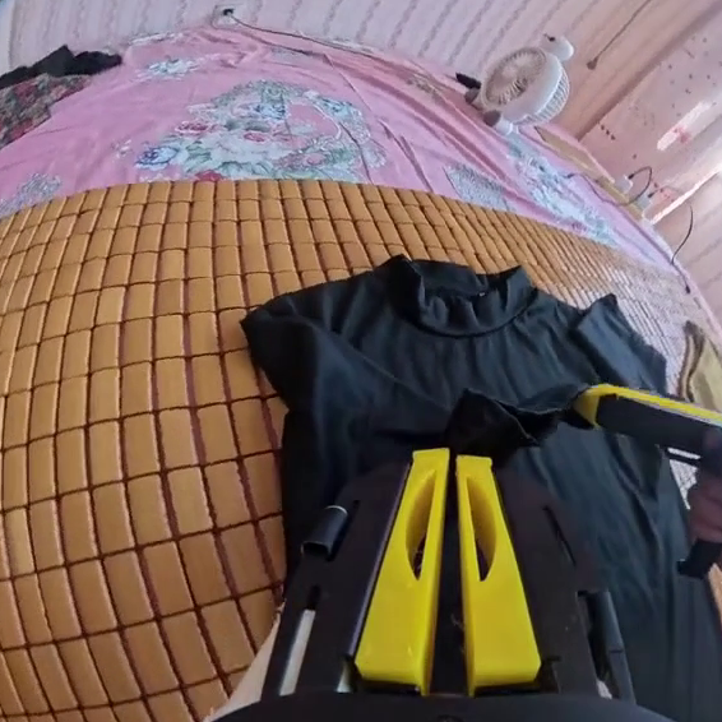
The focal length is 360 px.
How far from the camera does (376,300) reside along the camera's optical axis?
0.305 m

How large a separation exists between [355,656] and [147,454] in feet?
0.633

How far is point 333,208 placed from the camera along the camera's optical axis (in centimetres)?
38.9

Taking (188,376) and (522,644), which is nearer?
(522,644)

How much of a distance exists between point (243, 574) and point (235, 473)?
5.9 centimetres

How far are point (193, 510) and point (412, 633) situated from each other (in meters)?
0.173

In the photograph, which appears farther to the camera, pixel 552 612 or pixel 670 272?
pixel 670 272

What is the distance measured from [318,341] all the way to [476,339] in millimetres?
155

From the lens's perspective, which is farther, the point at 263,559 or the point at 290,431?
the point at 290,431

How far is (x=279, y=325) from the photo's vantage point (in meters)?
0.254

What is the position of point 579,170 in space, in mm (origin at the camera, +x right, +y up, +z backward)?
(601, 622, -901)

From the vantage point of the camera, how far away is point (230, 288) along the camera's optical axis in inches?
11.42

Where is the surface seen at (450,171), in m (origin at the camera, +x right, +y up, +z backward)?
(0.123, 0.308, -0.537)

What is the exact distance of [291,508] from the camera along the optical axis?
0.197 metres

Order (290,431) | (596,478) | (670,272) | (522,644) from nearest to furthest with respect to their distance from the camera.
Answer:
(522,644) → (290,431) → (596,478) → (670,272)

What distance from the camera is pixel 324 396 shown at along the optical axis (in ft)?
0.757

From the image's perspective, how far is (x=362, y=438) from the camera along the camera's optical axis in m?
0.229

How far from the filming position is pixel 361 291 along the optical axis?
0.986 feet

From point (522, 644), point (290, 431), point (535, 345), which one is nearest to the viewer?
point (522, 644)

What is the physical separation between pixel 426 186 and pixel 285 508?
449mm

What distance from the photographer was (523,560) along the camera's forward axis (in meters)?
0.066

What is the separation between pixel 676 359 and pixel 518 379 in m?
0.447

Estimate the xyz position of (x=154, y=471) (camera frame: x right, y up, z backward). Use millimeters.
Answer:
(-126, -56, -195)
